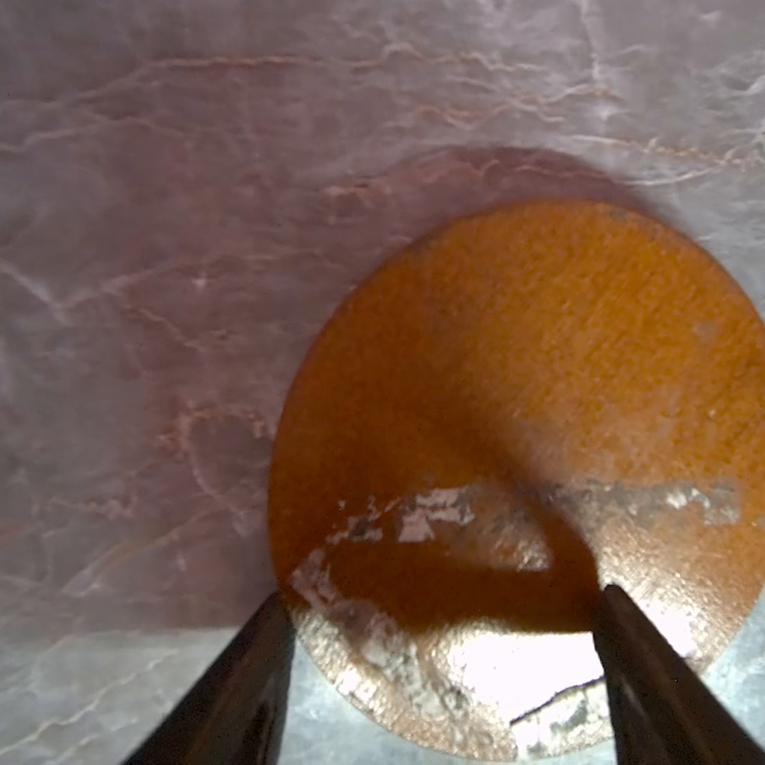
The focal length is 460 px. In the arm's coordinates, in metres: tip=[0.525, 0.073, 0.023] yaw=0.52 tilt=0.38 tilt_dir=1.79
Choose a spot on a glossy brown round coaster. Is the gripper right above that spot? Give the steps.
Glossy brown round coaster: at (535, 435)
Going straight down, the gripper lands at: (442, 618)
Error right in the picture ~ 0.018 m
Error up in the picture ~ 0.036 m
Picture right, in the arm's axes = (cos(yaw), sin(yaw)) = (cos(0.52), sin(0.52)) = (0.868, 0.497)
Picture up, in the arm's axes = (-sin(yaw), cos(yaw)) = (-0.497, 0.868)
Move = error right * picture right + error up * picture up = 0.018 * (0.868, 0.497) + 0.036 * (-0.497, 0.868) = (-0.002, 0.040) m
New position = tip + move = (0.525, 0.073) + (-0.002, 0.040) = (0.523, 0.113) m
Distance to move = sqrt((-0.002)**2 + 0.040**2) = 0.040 m
Lined up (within 0.02 m)? 0.040 >= 0.02, so no
